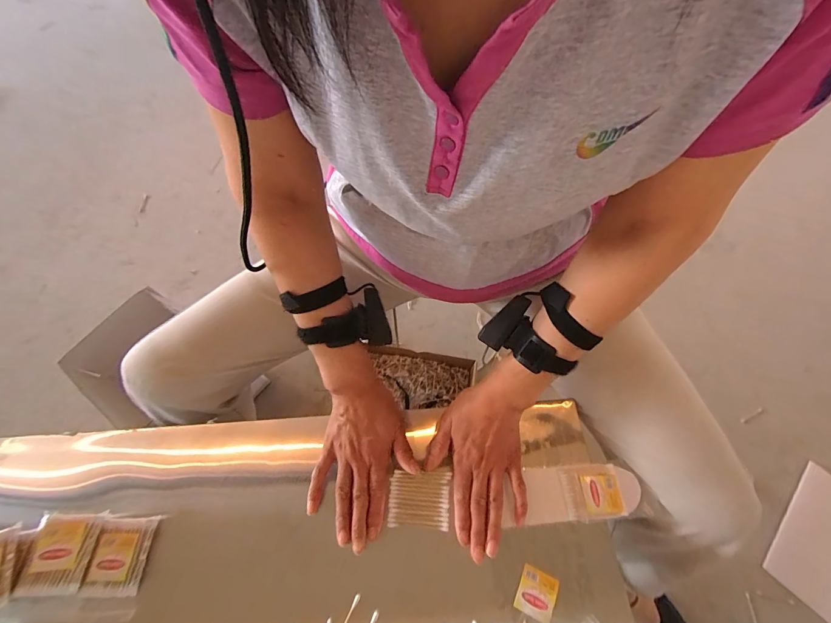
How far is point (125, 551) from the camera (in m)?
0.386
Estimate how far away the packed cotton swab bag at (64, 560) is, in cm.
38.1
